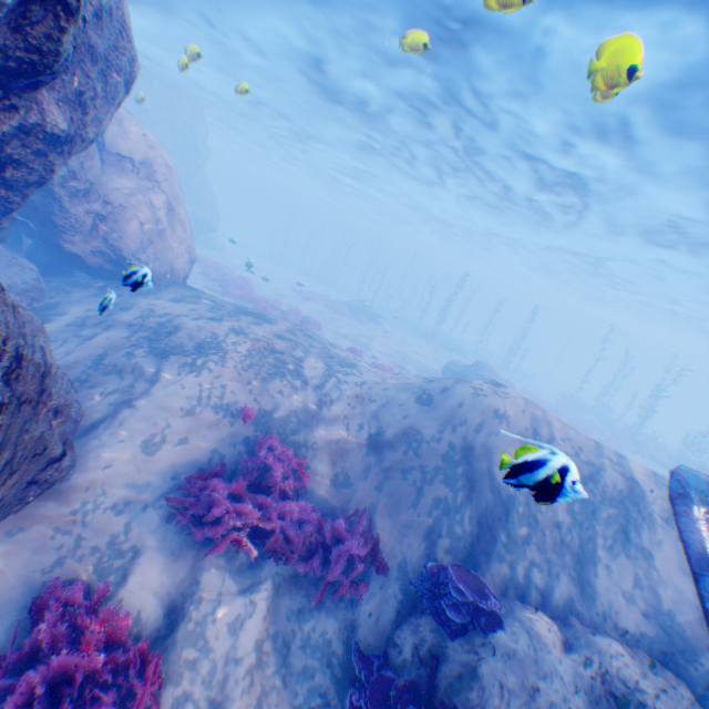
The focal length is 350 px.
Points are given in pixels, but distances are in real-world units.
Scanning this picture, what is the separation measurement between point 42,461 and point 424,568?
19.1ft

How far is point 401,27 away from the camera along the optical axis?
12500mm

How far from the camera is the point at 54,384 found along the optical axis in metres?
4.84

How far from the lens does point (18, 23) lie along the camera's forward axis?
9.71 ft

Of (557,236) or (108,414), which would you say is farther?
(557,236)

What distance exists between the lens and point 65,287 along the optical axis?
416 inches

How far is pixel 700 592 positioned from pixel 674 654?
262 cm

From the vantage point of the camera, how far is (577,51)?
34.0ft

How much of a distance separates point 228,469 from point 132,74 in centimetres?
797

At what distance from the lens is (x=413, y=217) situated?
1858 inches

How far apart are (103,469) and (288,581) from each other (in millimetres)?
3425

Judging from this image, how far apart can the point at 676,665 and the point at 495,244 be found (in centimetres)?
4176

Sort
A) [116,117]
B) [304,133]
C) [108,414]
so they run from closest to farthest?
[108,414]
[116,117]
[304,133]

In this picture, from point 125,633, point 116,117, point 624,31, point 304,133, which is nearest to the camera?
point 125,633

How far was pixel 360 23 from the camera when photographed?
13266 millimetres

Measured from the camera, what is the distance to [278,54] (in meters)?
18.4

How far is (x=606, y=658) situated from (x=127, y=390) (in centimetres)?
901

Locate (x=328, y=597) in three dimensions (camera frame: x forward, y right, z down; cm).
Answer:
(550, -40, 377)

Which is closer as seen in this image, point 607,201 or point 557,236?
point 607,201

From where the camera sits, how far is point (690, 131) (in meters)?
11.5

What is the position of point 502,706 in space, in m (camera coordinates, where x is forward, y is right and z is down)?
(4.06, 1.69, 4.03)

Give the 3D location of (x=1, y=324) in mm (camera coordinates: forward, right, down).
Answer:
(3367, -3351, -289)

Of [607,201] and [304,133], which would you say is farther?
[304,133]
